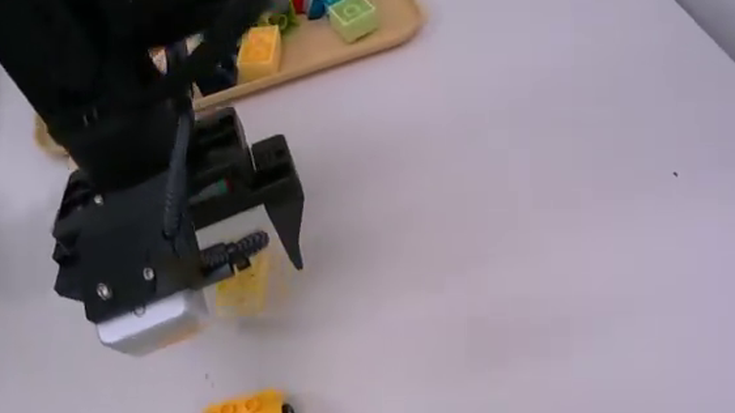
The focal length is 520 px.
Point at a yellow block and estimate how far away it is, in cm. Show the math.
Position in the image: (260, 56)
Edge pixels: (238, 54), (280, 54)
Size in the image = 280 - 238 = 42 px
Real size ≈ 3.8 cm
Distance = focal length · real size / size in the image = 520 · 3.8 / 42 = 47.0 cm
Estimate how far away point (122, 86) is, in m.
0.211
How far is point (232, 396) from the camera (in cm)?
34.2
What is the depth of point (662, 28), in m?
0.412
